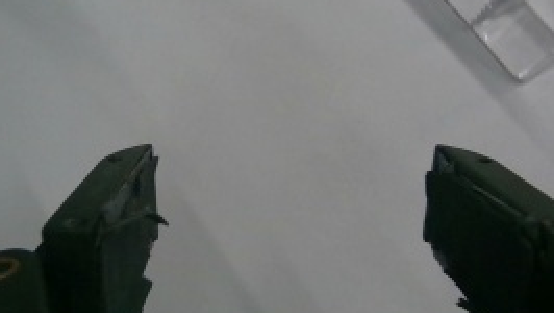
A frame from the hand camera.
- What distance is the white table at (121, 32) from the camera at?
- The camera sees the white table at (121, 32) at a depth of 19.9 cm.
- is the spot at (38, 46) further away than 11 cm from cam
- yes
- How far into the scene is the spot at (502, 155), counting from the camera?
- The camera sees the spot at (502, 155) at a depth of 23.2 cm.
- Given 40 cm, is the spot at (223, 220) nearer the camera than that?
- yes
